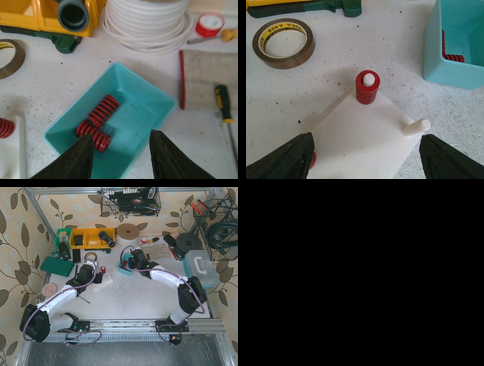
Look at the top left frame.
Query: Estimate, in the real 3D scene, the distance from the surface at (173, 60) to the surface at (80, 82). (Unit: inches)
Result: approx 7.7 inches
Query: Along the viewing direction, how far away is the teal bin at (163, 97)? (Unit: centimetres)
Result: Looks like 19.9 centimetres.
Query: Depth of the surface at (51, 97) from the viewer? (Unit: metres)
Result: 0.278 metres from the camera.
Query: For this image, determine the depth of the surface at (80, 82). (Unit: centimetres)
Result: 28.8 centimetres or so.
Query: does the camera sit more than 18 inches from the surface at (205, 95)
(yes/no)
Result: no
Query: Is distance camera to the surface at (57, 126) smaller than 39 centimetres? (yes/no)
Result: yes
